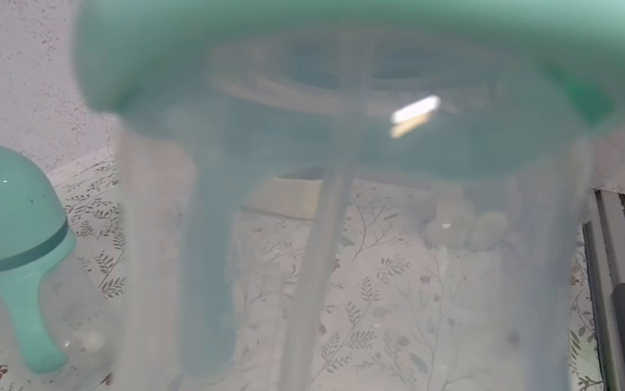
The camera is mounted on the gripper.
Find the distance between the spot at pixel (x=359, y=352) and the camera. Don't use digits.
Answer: Thirty-two centimetres.
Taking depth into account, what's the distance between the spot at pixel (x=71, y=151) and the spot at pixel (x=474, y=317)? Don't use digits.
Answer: Sixty-two centimetres.
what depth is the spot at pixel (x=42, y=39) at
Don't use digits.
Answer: Sixty-two centimetres.
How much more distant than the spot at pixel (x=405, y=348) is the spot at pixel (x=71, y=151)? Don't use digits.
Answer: Thirty-four centimetres.
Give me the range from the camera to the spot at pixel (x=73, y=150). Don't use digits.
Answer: Sixty-seven centimetres.
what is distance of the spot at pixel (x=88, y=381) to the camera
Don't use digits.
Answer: Thirty-three centimetres.
